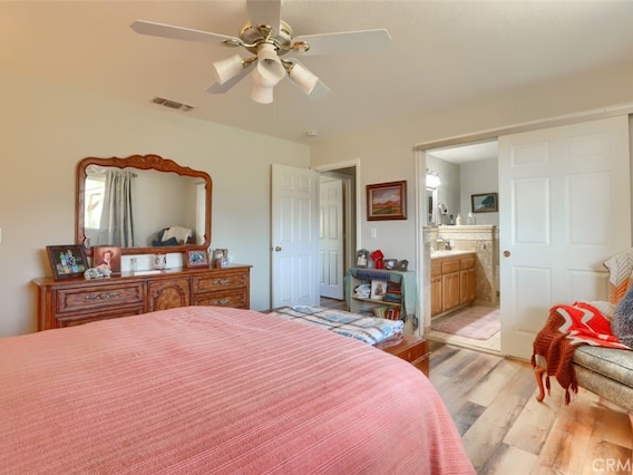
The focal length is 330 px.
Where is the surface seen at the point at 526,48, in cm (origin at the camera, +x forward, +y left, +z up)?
(222, -139, 125)

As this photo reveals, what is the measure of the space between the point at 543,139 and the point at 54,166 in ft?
13.5

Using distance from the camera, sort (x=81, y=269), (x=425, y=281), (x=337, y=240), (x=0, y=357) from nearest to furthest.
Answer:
1. (x=0, y=357)
2. (x=81, y=269)
3. (x=425, y=281)
4. (x=337, y=240)

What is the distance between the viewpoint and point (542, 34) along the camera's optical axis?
206cm

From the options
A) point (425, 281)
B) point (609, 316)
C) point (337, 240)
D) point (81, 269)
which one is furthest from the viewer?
point (337, 240)

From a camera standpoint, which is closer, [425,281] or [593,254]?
[593,254]

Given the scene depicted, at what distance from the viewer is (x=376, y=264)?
12.6 feet

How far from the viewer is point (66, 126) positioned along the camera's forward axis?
8.95 ft

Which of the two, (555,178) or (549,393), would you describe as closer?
(549,393)

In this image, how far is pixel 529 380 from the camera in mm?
2577

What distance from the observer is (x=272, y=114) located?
11.2 ft

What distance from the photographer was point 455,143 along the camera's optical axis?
10.9ft

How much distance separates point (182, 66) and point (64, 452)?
2481 millimetres

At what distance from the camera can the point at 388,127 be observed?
3.83 meters

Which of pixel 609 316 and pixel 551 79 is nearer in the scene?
pixel 609 316

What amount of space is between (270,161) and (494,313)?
3661 mm

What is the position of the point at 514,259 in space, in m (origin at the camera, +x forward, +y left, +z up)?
(3.00, -1.77, -0.20)

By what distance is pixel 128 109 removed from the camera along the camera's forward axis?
3039 millimetres

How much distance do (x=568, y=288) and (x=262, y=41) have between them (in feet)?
9.60

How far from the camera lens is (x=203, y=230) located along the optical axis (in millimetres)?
3558

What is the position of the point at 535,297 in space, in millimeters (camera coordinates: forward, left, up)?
(2905, -1892, -517)

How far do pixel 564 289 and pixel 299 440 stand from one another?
2.89 m

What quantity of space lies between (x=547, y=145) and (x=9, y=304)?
14.8 ft
